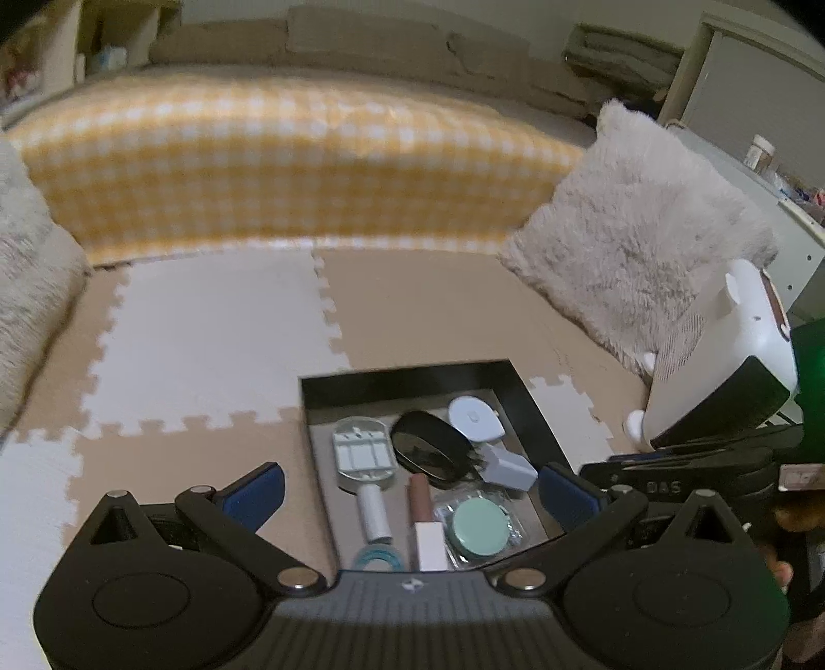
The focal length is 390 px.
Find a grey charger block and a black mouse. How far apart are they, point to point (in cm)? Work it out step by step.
Grey charger block: pixel (508, 467), depth: about 31.3 cm
Black mouse: pixel (428, 449), depth: about 33.0 cm
Difference across the image: about 6.9 cm
Depth difference = 33.0 - 31.3 = 1.7 cm
Straight-line distance = sqrt(difference across the image^2 + depth difference^2) = sqrt(6.9^2 + 1.7^2) = 7.1 cm
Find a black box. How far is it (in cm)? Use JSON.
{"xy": [531, 407], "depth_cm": 33.7}
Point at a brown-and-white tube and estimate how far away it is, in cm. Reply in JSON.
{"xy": [426, 521], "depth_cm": 28.6}
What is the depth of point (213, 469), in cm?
29.6
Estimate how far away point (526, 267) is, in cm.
60.7
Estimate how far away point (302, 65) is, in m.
1.03
